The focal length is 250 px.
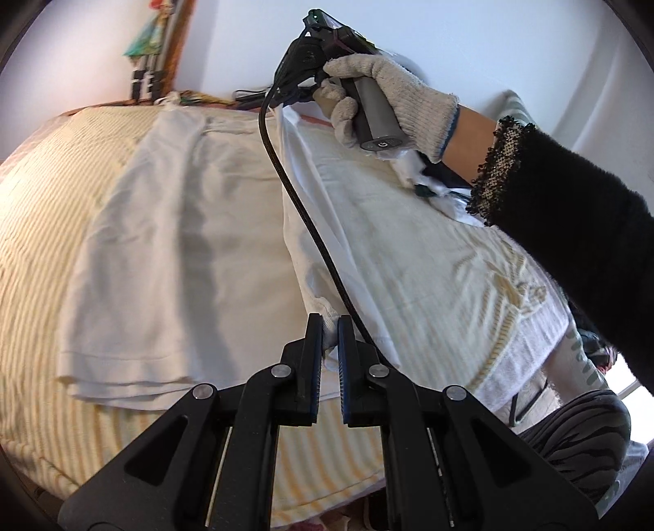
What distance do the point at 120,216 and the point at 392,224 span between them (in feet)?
0.96

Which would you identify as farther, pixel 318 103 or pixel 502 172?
pixel 318 103

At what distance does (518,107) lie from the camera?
548mm

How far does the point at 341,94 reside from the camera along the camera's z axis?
0.692ft

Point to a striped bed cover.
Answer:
(53, 196)

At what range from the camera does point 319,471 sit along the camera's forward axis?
0.10m

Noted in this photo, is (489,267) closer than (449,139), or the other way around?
(449,139)

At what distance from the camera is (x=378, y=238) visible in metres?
0.27

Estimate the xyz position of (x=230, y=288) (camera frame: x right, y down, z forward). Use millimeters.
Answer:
(-65, 22, 161)

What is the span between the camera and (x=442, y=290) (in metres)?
0.25

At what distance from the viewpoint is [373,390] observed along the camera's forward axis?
7.2 centimetres

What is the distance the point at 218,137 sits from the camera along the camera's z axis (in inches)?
11.82

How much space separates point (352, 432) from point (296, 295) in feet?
0.33

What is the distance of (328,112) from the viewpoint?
0.23m

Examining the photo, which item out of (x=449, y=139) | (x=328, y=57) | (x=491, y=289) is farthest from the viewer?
(x=491, y=289)

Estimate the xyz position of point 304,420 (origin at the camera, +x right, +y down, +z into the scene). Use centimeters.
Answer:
(-0.7, 4.9, 6.4)

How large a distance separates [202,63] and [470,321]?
2.136 ft

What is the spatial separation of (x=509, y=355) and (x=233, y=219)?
32.3cm

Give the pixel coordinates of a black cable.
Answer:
(310, 224)
